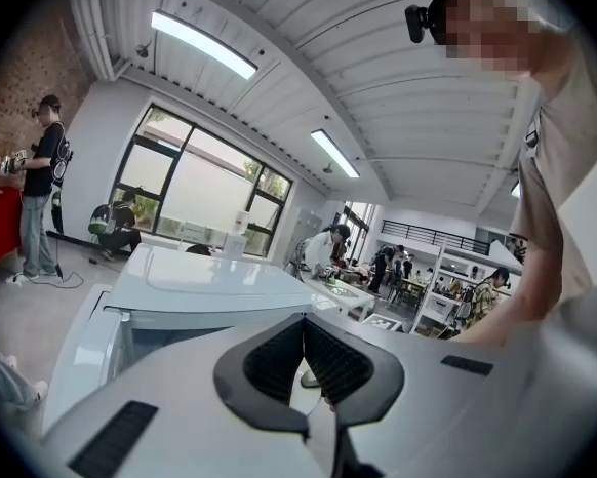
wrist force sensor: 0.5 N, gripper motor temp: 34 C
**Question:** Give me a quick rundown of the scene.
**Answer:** It's a wide-angle view of a busy indoor workspace with a corrugated white ceiling and a large window. Several people are standing or sitting around the room, some near tables. A glossy white surface sits just beyond the gripper, and someone stands close by on the right.

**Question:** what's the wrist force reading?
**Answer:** 0.5 N

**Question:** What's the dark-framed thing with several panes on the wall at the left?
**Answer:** It's a window.

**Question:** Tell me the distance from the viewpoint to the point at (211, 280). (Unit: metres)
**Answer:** 0.29 metres

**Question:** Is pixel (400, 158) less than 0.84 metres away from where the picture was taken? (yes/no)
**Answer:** No

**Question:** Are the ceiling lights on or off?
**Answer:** The ceiling lights are on.

